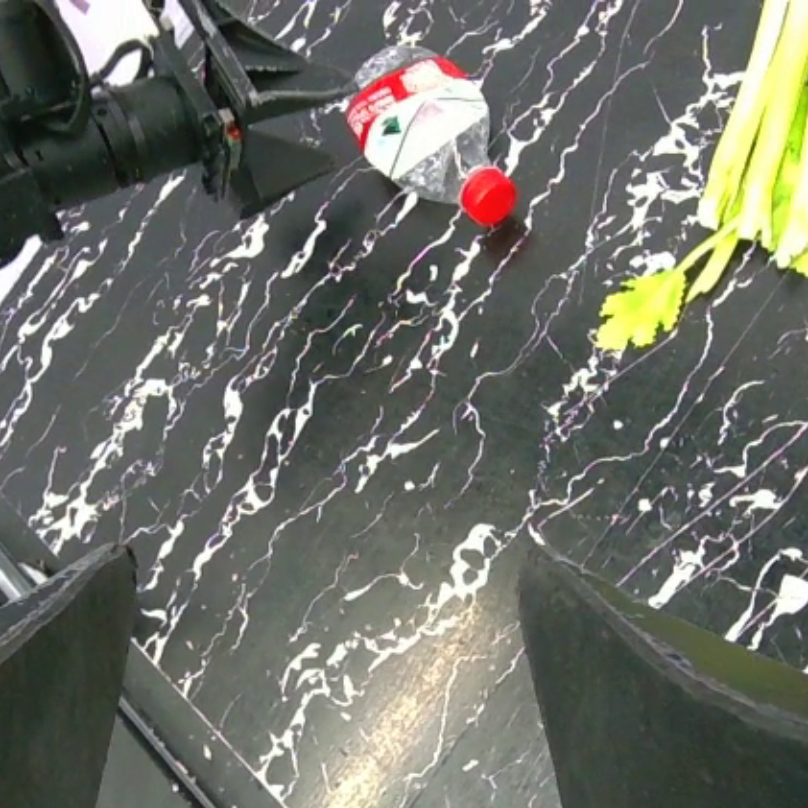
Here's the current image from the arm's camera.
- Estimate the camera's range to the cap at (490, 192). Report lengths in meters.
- Approx. 0.459 m.
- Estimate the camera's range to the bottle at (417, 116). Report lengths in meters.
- Approx. 0.497 m.
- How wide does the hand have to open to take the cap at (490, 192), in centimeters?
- Approx. 3.2 cm.
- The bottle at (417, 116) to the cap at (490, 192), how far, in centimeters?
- Approx. 8.5 cm.
